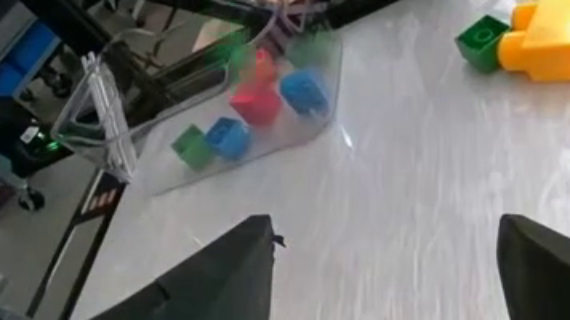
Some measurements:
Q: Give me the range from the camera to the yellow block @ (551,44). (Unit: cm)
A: approximately 32.6 centimeters
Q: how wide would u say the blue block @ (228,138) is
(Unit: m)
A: approximately 0.038 meters
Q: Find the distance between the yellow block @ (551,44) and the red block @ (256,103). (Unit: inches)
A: approximately 9.0 inches
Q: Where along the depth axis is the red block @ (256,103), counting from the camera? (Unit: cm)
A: approximately 43.5 centimeters
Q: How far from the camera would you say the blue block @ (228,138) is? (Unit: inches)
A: approximately 18.4 inches
